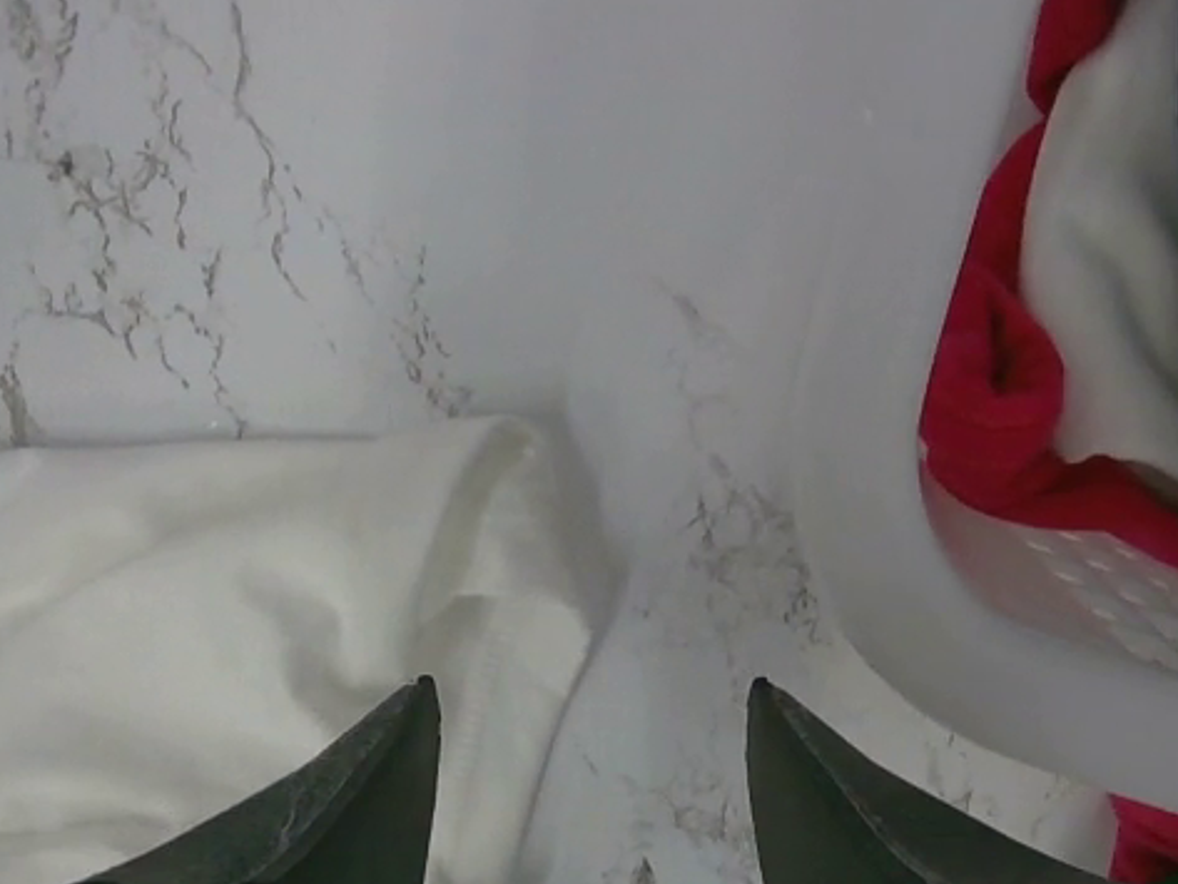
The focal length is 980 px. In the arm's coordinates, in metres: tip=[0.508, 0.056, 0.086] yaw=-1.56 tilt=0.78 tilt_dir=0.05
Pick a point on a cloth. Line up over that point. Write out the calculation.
Cloth: at (78, 648)
Going straight down, the gripper lands at: (604, 643)
Gap right in the image ≈ -0.106 m
Gap up in the image ≈ 0.002 m
Image right, in the arm's axes = (cos(yaw), sin(yaw)) = (cos(-1.56), sin(-1.56)) = (0.011, -1.000)
Image up, in the arm's axes = (-sin(yaw), cos(yaw)) = (1.000, 0.011)
Move = gap right * image right + gap up * image up = -0.106 * (0.011, -1.000) + 0.002 * (1.000, 0.011) = (0.001, 0.106) m
Target = tip + move = (0.508, 0.056) + (0.001, 0.106) = (0.509, 0.162) m
Distance to move = sqrt(0.001^2 + 0.106^2) = 0.106 m
Lined up before moving (within 0.02 m)? 0.106 >= 0.02, so no
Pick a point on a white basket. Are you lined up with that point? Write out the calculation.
White basket: at (1069, 653)
Going straight down, the gripper lands at: (604, 643)
Gap right in the image ≈ 0.056 m
Gap up in the image ≈ 0.015 m
Image right, in the arm's axes = (cos(yaw), sin(yaw)) = (cos(-1.56), sin(-1.56)) = (0.011, -1.000)
Image up, in the arm's axes = (-sin(yaw), cos(yaw)) = (1.000, 0.011)
Move = gap right * image right + gap up * image up = 0.056 * (0.011, -1.000) + 0.015 * (1.000, 0.011) = (0.016, -0.056) m
Target = tip + move = (0.508, 0.056) + (0.016, -0.056) = (0.524, 0.000) m
Distance to move = sqrt(0.016^2 + (-0.056)^2) = 0.058 m
Lined up (within 0.02 m)? 0.058 >= 0.02, so no
